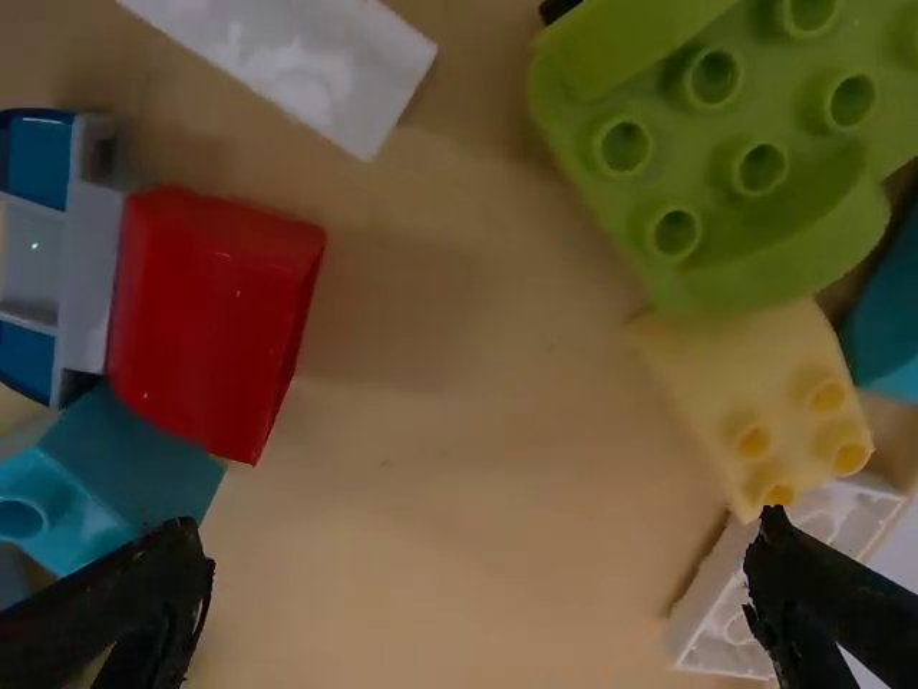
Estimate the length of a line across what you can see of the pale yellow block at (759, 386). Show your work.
Real size ≈ 3.2 cm
Endpoints: (686, 423), (839, 348)
Apparent size = √((839 − 686)² + (423 − 348)²) = 170 px
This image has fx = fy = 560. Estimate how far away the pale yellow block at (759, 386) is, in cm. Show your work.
Depth = focal length × real size ÷ apparent size = 560 × 3.2 ÷ 170 = 10.5 cm
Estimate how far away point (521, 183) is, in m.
0.107
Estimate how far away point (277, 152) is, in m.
0.100
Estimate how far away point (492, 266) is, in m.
0.112
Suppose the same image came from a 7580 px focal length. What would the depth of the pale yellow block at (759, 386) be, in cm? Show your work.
Depth = focal length × real size ÷ apparent size = 7580 × 3.2 ÷ 170 = 142.7 cm
